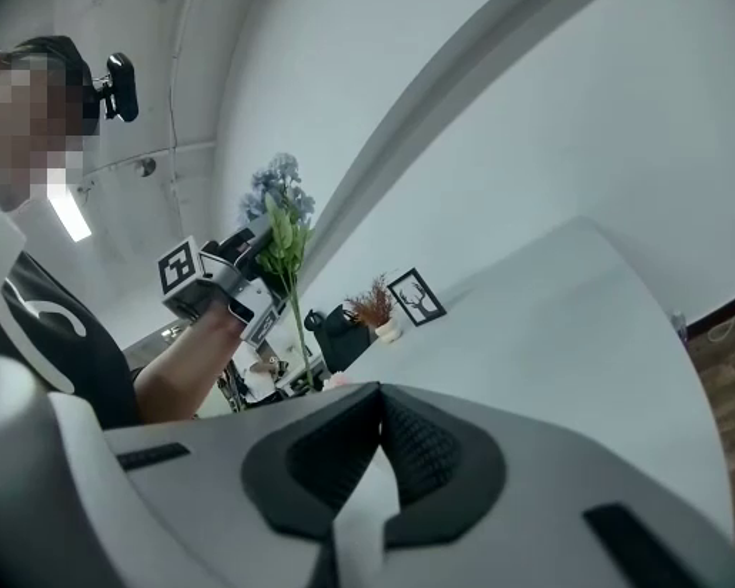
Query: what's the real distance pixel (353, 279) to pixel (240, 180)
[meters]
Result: Around 1.354 m.
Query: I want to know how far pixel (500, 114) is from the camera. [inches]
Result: Somewhere near 20.6 in.
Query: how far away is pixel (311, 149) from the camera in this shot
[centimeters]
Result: Roughly 96.0 cm.
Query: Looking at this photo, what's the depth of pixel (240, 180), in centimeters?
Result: Looks like 161.2 cm.
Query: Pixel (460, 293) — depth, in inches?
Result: Pixel (460, 293) sits about 31.8 in away.
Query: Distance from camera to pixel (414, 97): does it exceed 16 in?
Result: yes
